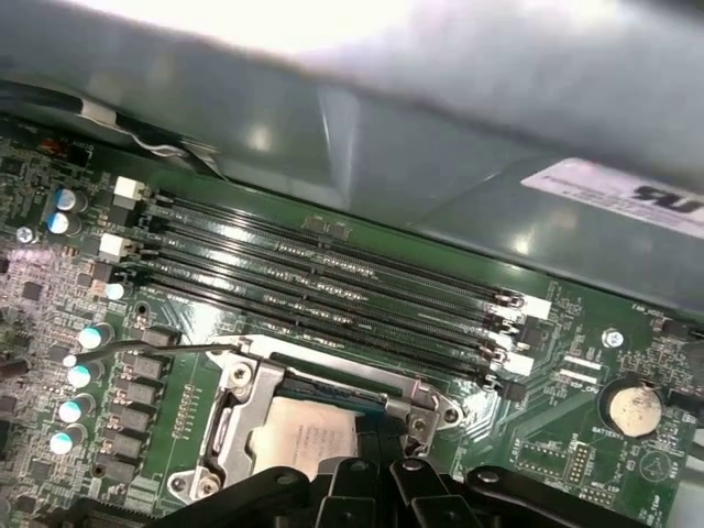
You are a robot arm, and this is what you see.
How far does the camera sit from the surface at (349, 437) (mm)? 163
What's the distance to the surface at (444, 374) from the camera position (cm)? 16.9
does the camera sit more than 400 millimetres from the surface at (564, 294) Nope
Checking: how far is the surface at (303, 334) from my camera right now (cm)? 16.8
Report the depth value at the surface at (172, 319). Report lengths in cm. 16.8
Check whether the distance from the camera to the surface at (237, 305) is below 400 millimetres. Yep
